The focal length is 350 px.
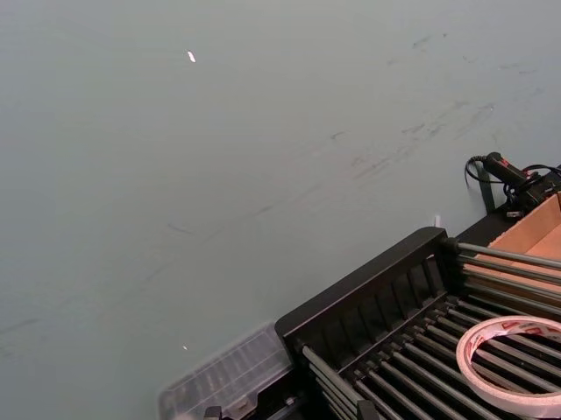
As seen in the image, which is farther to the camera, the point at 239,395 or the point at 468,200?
the point at 468,200

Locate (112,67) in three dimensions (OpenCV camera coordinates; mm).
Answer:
(-172, -144, 347)

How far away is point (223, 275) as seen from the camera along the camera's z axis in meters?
0.430

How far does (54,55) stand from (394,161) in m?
0.423

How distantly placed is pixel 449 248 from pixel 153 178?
355mm

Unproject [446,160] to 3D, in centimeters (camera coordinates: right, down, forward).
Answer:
(25.4, -7.7, 53.8)

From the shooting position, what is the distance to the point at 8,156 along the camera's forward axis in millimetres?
336

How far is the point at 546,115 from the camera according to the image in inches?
24.08

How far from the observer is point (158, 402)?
422 millimetres

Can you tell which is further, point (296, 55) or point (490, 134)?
point (490, 134)

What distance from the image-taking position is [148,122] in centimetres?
36.9

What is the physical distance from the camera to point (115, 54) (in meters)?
0.345

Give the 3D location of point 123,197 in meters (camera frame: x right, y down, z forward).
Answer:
(-0.174, -0.014, 0.376)

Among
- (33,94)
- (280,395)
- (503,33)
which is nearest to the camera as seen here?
(33,94)

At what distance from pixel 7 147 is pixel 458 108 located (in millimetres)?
578

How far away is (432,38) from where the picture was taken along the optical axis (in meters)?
0.487

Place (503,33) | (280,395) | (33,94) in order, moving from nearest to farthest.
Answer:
1. (33,94)
2. (280,395)
3. (503,33)

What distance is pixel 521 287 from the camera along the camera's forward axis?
0.359m

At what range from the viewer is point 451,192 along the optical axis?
55.4 cm

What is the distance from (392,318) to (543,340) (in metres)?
0.152

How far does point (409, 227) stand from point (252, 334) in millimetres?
282

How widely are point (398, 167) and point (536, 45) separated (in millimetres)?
335

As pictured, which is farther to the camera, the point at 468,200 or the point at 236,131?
the point at 468,200
